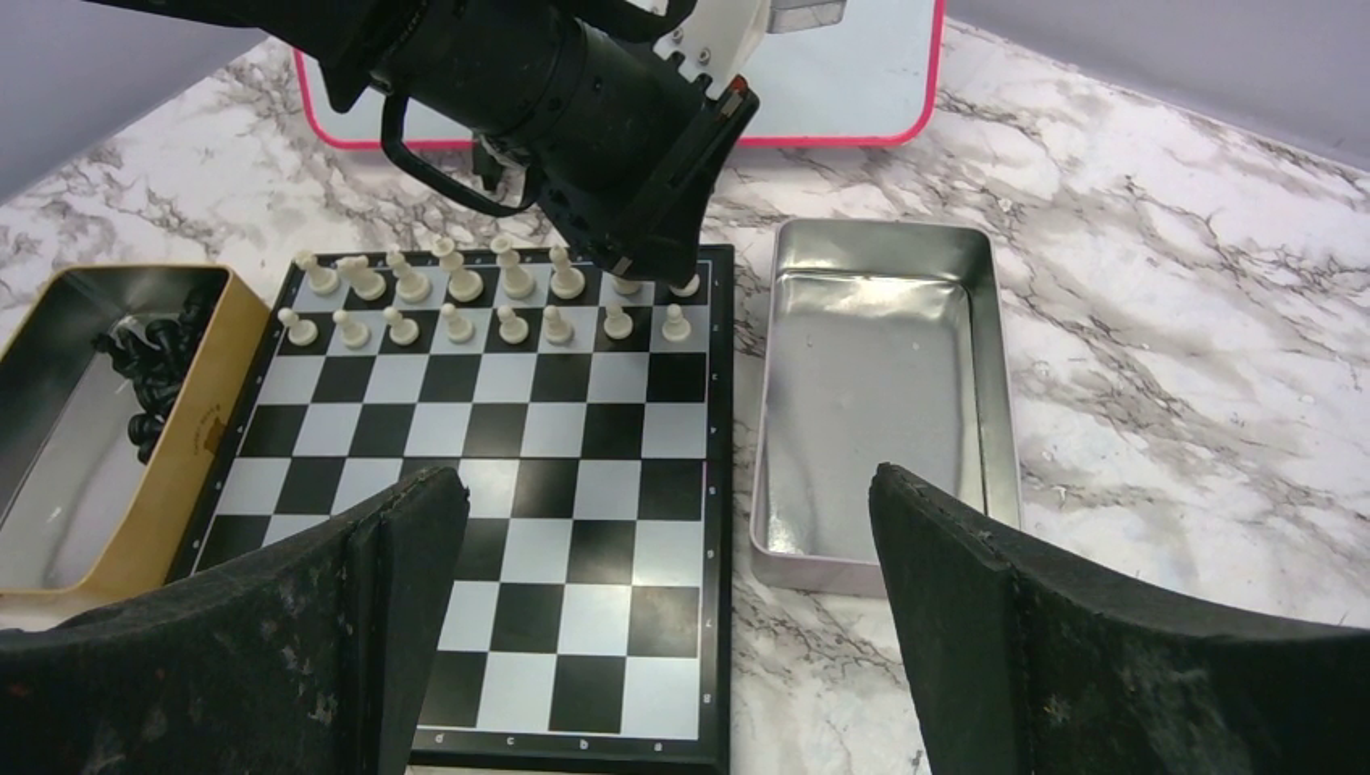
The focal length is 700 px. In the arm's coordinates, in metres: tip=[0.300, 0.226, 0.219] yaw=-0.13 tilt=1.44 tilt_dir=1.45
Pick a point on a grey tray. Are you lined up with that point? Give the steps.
Grey tray: pixel (887, 375)
Spot straight below the gripper: (706, 662)
Gap right in the image: about 0.101 m
Gap up in the image: about 0.150 m
Image right, in the arm's axes = (cos(yaw), sin(yaw)) = (cos(-0.13), sin(-0.13)) = (0.992, -0.130)
Image up, in the arm's axes = (-sin(yaw), cos(yaw)) = (0.130, 0.992)
Move = gap right * image right + gap up * image up = 0.101 * (0.992, -0.130) + 0.150 * (0.130, 0.992) = (0.120, 0.136) m
Target = tip + move = (0.300, 0.226) + (0.120, 0.136) = (0.420, 0.362) m
Distance to move = sqrt(0.120^2 + 0.136^2) = 0.181 m
Lined up (within 0.02 m)? 0.181 >= 0.02, so no
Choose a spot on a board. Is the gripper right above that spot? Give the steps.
Board: pixel (577, 428)
Spot straight below the gripper: (706, 662)
Gap right in the image: about -0.066 m
Gap up in the image: about 0.117 m
Image right, in the arm's axes = (cos(yaw), sin(yaw)) = (cos(-0.13), sin(-0.13)) = (0.992, -0.130)
Image up, in the arm's axes = (-sin(yaw), cos(yaw)) = (0.130, 0.992)
Move = gap right * image right + gap up * image up = -0.066 * (0.992, -0.130) + 0.117 * (0.130, 0.992) = (-0.050, 0.125) m
Target = tip + move = (0.300, 0.226) + (-0.050, 0.125) = (0.250, 0.351) m
Distance to move = sqrt((-0.050)^2 + 0.125^2) = 0.135 m
Lined up (within 0.02 m)? 0.135 >= 0.02, so no
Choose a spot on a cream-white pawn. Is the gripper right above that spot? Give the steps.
Cream-white pawn: pixel (459, 326)
Spot straight below the gripper: (706, 662)
Gap right in the image: about -0.136 m
Gap up in the image: about 0.180 m
Image right, in the arm's axes = (cos(yaw), sin(yaw)) = (cos(-0.13), sin(-0.13)) = (0.992, -0.130)
Image up, in the arm's axes = (-sin(yaw), cos(yaw)) = (0.130, 0.992)
Move = gap right * image right + gap up * image up = -0.136 * (0.992, -0.130) + 0.180 * (0.130, 0.992) = (-0.112, 0.196) m
Target = tip + move = (0.300, 0.226) + (-0.112, 0.196) = (0.188, 0.422) m
Distance to move = sqrt((-0.112)^2 + 0.196^2) = 0.226 m
Lined up (within 0.02 m)? 0.226 >= 0.02, so no
